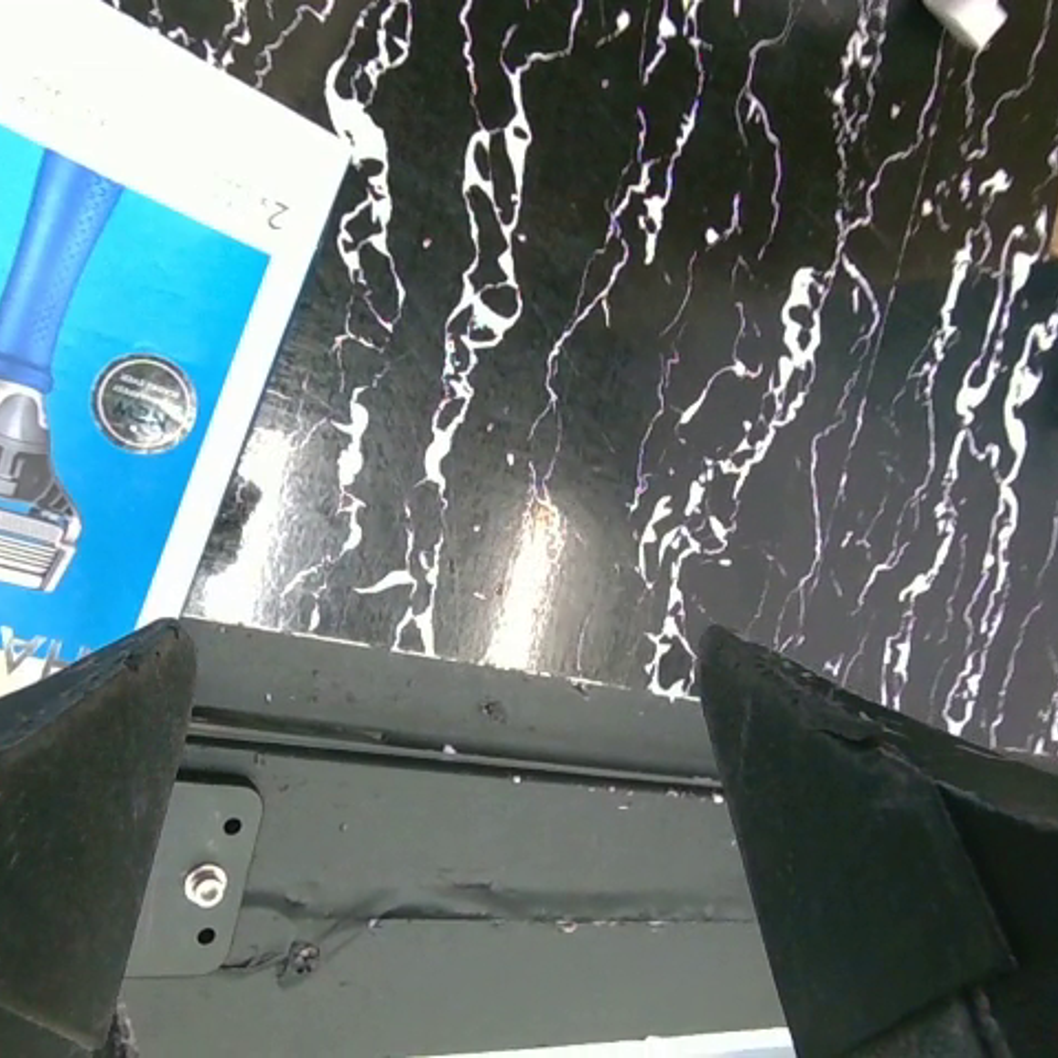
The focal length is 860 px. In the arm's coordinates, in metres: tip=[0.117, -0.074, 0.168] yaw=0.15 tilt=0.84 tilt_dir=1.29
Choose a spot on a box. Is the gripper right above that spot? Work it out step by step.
Box: pixel (12, 369)
Going straight down, the gripper lands at: (256, 536)
Offset right in the picture ~ -0.071 m
Offset up in the picture ~ 0.052 m
Picture right, in the arm's axes = (cos(yaw), sin(yaw)) = (cos(0.15), sin(0.15)) = (0.989, 0.149)
Picture up, in the arm's axes = (-sin(yaw), cos(yaw)) = (-0.149, 0.989)
Move = offset right * picture right + offset up * picture up = -0.071 * (0.989, 0.149) + 0.052 * (-0.149, 0.989) = (-0.078, 0.041) m
Goal = tip + move = (0.117, -0.074) + (-0.078, 0.041) = (0.039, -0.033) m
Length of the move = sqrt((-0.078)**2 + 0.041**2) = 0.088 m
Lined up (within 0.02 m)? 0.088 >= 0.02, so no
